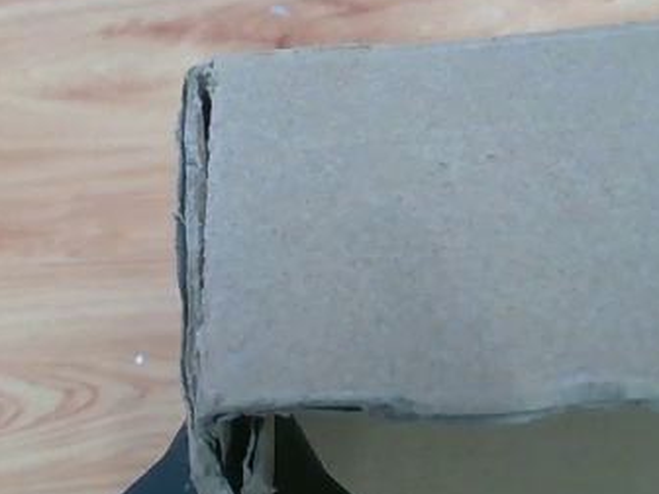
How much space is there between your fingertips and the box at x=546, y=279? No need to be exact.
Something like 8 centimeters.
